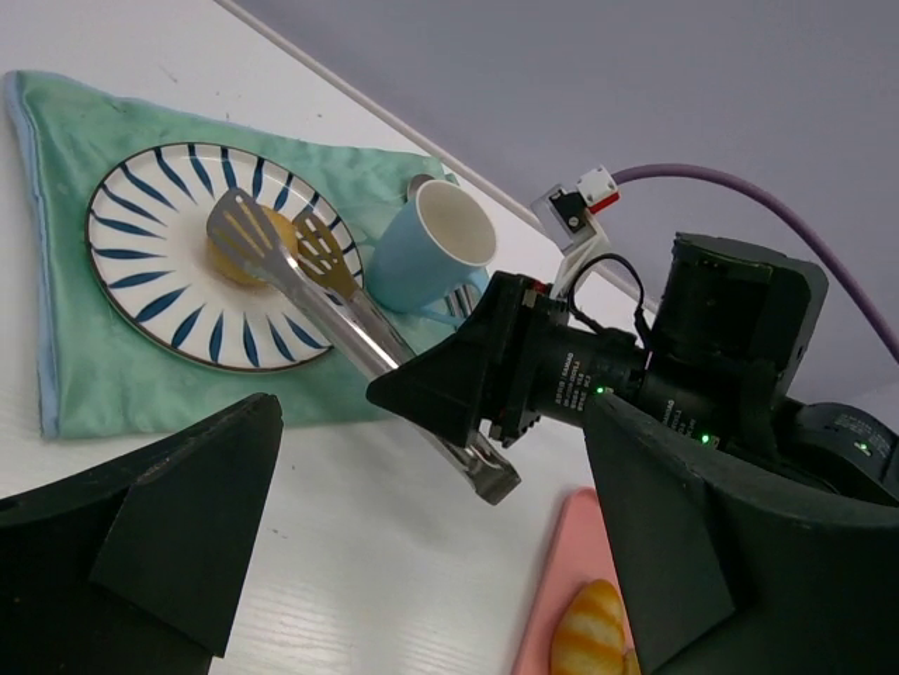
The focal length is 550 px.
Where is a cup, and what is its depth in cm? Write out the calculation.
Pixel: (429, 267)
Opposite edges: (393, 311), (470, 196)
Size in pixels = √((470 − 393)² + (311 − 196)²) = 138 px
Actual size ≈ 11.9 cm
Distance from the camera = focal length × actual size / size in pixels = 550 × 11.9 / 138 = 47.4 cm
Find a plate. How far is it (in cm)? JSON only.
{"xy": [141, 274], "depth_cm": 36.6}
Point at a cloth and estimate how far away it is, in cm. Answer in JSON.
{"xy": [63, 153], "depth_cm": 37.4}
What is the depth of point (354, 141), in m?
0.576
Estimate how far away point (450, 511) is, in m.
0.437
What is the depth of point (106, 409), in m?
0.315
